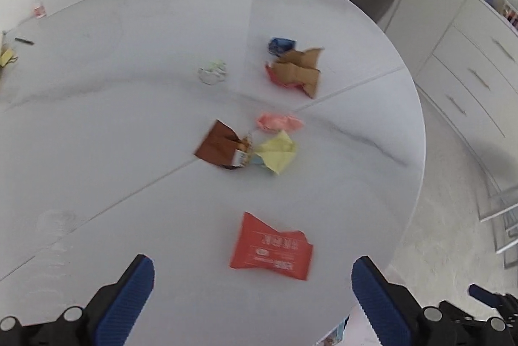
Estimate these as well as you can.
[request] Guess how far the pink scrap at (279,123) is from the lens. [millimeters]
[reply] 317 millimeters.
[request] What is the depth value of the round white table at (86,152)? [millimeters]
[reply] 287 millimeters.
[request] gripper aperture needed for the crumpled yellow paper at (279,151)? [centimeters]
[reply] 3.8 centimeters.
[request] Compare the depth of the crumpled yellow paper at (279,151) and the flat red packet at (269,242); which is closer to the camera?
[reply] The flat red packet.
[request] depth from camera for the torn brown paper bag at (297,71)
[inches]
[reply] 13.9 inches.
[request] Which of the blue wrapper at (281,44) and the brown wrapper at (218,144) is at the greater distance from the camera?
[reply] The blue wrapper.
